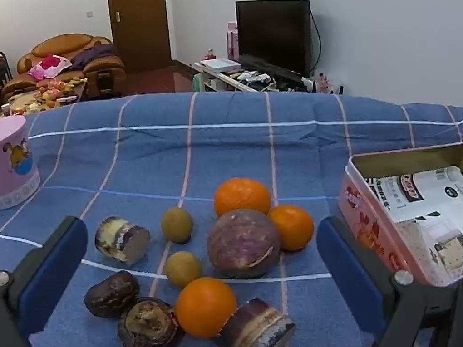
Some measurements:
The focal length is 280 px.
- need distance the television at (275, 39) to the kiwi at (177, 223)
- The estimated distance from the kiwi at (177, 223) to the television at (275, 39) is 165.6cm.
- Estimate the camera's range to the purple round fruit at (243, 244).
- From the lens, the purple round fruit at (243, 244) is about 16.3cm away.
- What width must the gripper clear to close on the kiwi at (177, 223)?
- The true width of the kiwi at (177, 223) is 2.5cm.
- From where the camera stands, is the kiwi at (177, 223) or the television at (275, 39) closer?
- Between the television at (275, 39) and the kiwi at (177, 223), the nearer to the camera turns out to be the kiwi.
